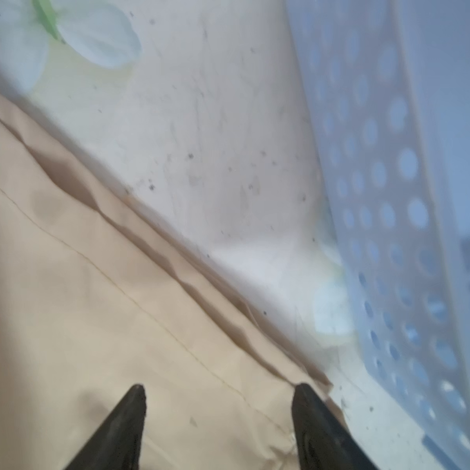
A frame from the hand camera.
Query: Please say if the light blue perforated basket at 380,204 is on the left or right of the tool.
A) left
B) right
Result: B)
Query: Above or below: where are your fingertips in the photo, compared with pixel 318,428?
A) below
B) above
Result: B)
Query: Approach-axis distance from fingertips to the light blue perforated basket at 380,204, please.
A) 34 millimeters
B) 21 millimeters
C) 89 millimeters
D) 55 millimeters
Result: A)
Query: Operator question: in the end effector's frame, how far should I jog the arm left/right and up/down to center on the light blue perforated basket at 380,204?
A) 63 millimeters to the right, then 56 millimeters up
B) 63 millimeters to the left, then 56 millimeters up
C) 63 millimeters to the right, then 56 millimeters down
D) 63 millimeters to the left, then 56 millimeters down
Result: A)
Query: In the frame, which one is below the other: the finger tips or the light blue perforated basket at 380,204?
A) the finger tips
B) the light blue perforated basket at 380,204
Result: A)
